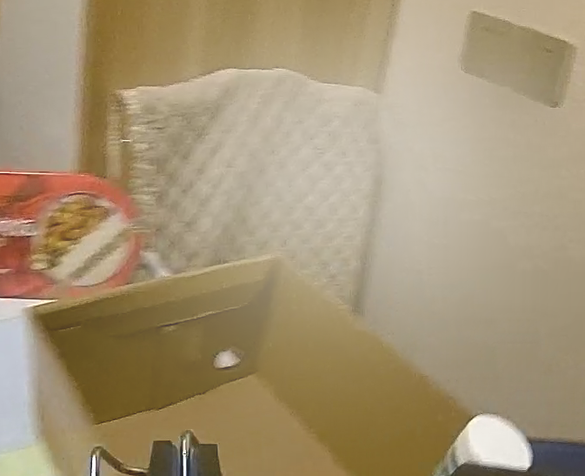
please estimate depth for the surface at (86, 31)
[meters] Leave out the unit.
0.673
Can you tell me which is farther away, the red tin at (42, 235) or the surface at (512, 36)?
surface at (512, 36)
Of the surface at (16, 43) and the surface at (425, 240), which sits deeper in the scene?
surface at (425, 240)
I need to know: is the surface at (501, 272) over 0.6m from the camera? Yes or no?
Yes
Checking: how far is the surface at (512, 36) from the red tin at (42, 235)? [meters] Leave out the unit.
0.660
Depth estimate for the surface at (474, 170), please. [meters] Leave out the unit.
0.933
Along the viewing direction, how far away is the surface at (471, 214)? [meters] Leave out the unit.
0.948
